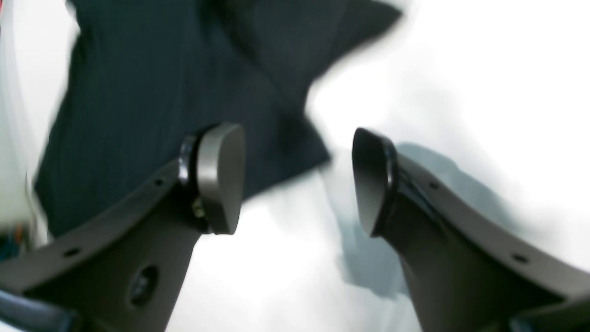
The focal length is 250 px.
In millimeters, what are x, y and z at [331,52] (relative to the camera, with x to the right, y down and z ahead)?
(22, -71, 158)

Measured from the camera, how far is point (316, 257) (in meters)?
0.188

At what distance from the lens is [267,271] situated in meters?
0.218

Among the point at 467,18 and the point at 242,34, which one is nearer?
the point at 467,18

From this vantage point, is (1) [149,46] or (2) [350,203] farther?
(1) [149,46]

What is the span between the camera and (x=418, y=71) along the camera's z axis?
13.5 cm

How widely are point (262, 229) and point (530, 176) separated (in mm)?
175

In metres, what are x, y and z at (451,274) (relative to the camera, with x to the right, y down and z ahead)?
(0.038, 0.026, 0.061)

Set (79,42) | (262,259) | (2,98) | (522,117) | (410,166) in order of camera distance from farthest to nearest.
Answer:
(2,98) → (79,42) → (262,259) → (522,117) → (410,166)

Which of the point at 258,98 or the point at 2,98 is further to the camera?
the point at 2,98

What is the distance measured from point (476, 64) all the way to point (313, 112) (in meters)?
0.091

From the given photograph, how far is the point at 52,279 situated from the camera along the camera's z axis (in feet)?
0.143

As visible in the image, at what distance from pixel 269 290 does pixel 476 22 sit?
0.230 metres

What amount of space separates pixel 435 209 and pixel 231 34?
19.9 centimetres

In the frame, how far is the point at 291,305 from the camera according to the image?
20.8cm

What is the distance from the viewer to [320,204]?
179mm

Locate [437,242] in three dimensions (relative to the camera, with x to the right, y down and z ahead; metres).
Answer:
(0.036, 0.019, 0.064)

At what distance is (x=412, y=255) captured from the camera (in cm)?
7.6

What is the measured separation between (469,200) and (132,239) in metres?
0.148

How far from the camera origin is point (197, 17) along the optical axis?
22.1 cm

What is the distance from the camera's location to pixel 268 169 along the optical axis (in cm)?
20.0

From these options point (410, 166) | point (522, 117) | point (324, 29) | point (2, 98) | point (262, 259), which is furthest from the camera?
point (2, 98)

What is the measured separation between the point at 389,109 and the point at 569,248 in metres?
0.105
